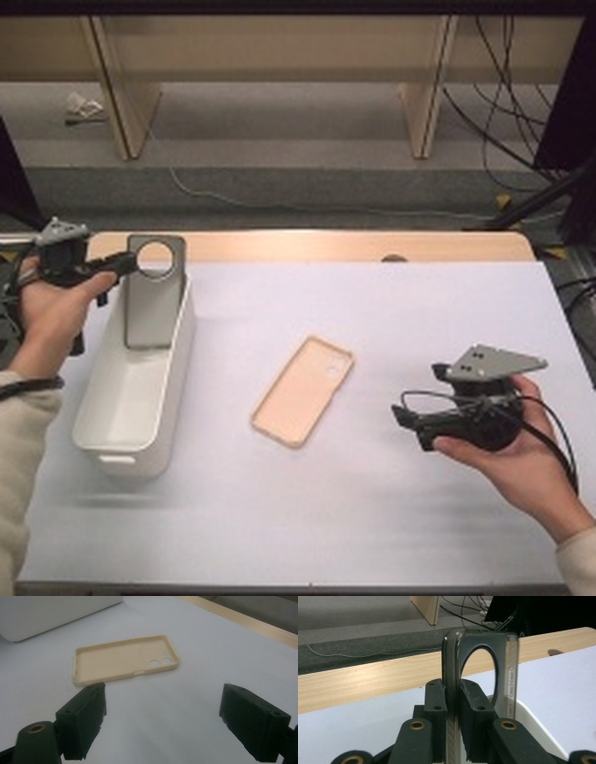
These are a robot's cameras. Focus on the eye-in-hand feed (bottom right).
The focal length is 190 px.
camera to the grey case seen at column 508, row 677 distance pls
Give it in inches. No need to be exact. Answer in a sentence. The grey case seen at column 508, row 677 is at a depth of 5 in.
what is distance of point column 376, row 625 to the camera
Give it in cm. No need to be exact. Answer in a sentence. Looking through the camera, point column 376, row 625 is about 164 cm away.
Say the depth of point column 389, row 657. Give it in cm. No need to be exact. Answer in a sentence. Point column 389, row 657 sits 137 cm from the camera.
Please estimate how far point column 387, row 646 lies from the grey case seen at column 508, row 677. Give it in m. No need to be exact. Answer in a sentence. Point column 387, row 646 and the grey case seen at column 508, row 677 sit about 1.44 m from each other.
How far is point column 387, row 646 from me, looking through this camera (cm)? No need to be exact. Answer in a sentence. In camera coordinates, point column 387, row 646 has a depth of 145 cm.
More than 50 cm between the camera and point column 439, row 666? no
